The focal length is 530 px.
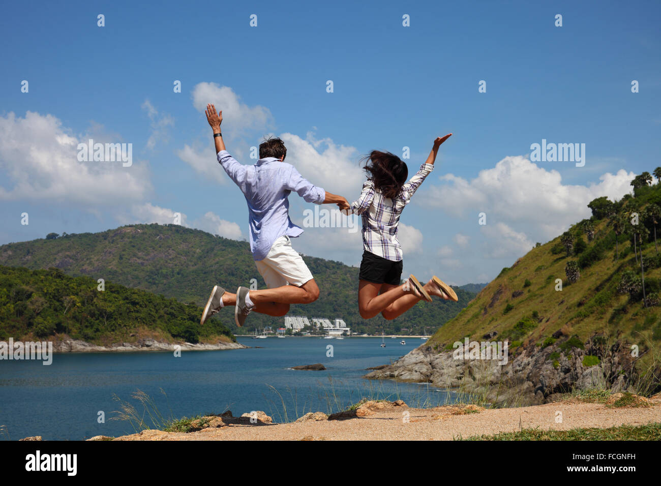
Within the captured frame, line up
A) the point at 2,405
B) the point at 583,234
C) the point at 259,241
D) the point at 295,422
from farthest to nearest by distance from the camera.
1. the point at 583,234
2. the point at 2,405
3. the point at 295,422
4. the point at 259,241

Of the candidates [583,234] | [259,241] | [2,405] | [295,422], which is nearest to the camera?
[259,241]

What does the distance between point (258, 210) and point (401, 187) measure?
75.4 inches

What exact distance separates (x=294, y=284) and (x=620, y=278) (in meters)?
43.0

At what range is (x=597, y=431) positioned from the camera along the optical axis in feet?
18.2

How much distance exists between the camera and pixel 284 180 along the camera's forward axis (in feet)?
20.1

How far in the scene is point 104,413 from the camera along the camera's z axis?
156ft

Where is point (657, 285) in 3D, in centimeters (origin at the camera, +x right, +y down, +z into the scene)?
(2314, 304, 3738)

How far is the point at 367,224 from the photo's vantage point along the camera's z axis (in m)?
6.77

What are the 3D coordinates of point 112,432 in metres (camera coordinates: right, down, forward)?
(-14.22, 12.40, 34.44)

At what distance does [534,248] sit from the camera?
253ft

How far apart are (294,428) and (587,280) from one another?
5129 centimetres

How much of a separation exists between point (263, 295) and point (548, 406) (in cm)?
517

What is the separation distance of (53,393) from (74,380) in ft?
38.9

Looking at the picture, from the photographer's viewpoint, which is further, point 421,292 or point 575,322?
point 575,322

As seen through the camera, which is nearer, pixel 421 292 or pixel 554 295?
pixel 421 292

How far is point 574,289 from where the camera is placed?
52.1 meters

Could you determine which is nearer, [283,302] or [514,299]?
[283,302]

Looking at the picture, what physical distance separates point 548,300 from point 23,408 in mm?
55222

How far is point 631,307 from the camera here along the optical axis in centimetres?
3800

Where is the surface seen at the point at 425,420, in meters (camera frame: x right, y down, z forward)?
(1.33, 2.49, 7.38)

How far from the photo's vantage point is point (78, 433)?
129 ft
